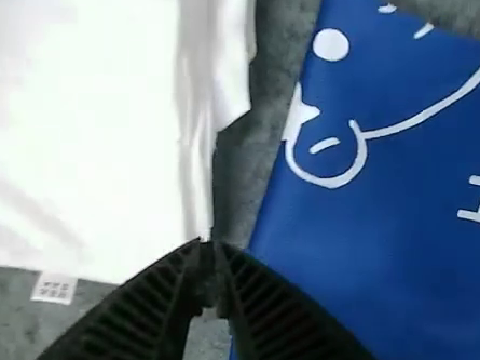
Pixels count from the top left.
[request] Would you mind estimating how wide the small tag is?
[reply] ~0.7in
[request] What's the z-distance of the blue shirt from the camera?
[reply] ~7.6in
[request] Please compare the white line drawing and the small tag and say which is nearer to the camera.
[reply] the white line drawing
